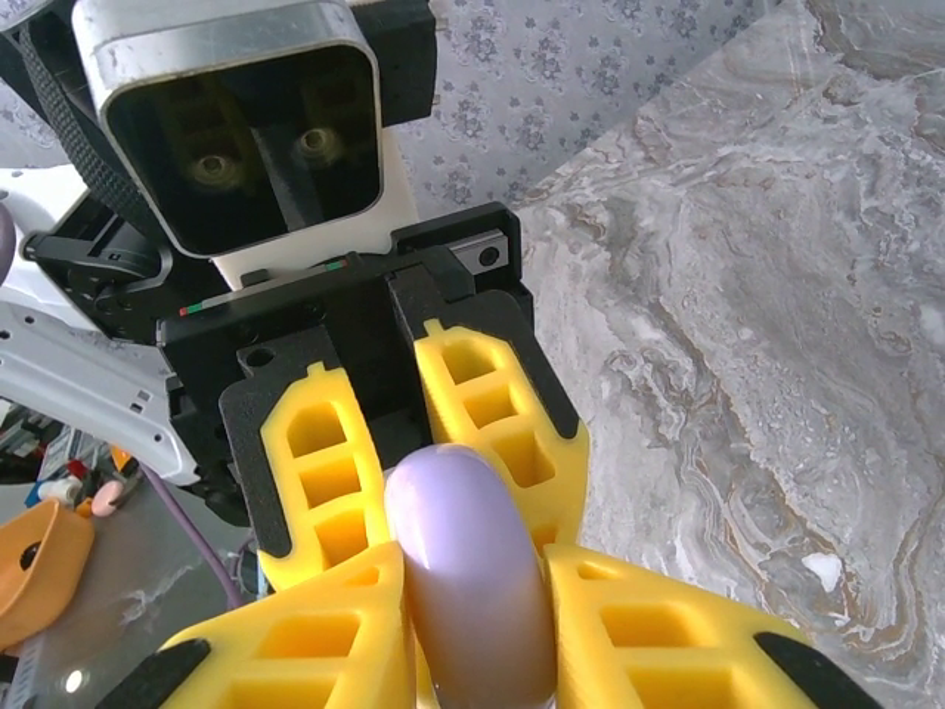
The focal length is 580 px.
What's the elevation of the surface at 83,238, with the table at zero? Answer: Its height is 0.340 m.
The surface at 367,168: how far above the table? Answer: It's 0.342 m up.
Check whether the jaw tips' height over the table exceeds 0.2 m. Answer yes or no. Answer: yes
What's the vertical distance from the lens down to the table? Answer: It's 0.385 m up.
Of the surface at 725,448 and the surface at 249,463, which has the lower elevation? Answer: The surface at 725,448 is lower.
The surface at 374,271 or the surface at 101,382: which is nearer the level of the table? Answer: The surface at 101,382 is lower.
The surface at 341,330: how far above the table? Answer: Its height is 0.312 m.
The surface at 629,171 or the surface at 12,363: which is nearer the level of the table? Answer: The surface at 629,171 is lower.
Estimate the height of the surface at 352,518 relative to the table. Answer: Its height is 0.310 m.
